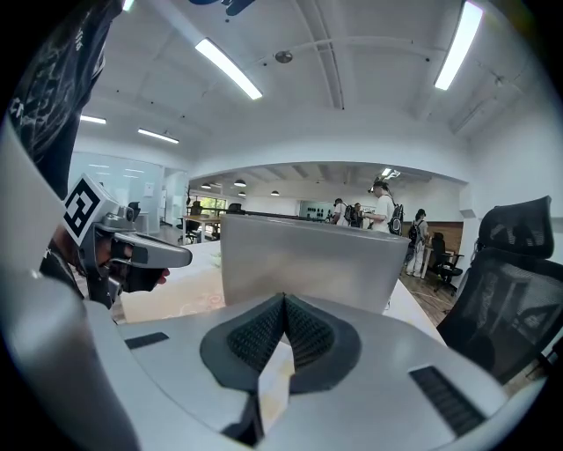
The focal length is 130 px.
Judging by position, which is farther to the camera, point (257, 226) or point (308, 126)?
point (308, 126)

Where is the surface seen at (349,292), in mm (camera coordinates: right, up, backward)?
(85, -85, -154)

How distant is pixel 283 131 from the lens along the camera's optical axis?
282.6 cm

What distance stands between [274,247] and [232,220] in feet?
0.317

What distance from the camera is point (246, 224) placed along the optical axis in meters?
0.207

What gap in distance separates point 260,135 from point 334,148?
1918mm

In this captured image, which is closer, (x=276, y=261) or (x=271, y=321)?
(x=271, y=321)

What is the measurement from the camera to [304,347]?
2.97 inches

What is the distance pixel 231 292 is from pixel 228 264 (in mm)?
68

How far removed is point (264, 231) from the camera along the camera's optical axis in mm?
191

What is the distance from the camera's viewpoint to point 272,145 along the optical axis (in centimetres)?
300.6

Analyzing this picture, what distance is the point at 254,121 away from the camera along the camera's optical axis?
119.00 inches

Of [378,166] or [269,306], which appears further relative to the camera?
[378,166]

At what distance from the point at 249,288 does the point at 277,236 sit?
0.395 feet

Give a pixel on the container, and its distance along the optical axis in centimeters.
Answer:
(308, 251), 16.7 centimeters

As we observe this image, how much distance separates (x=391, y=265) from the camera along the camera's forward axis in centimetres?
13.1

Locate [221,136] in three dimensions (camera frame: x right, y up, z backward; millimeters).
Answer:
(-2011, 2893, -3508)

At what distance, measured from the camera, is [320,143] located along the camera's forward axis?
258.6 centimetres
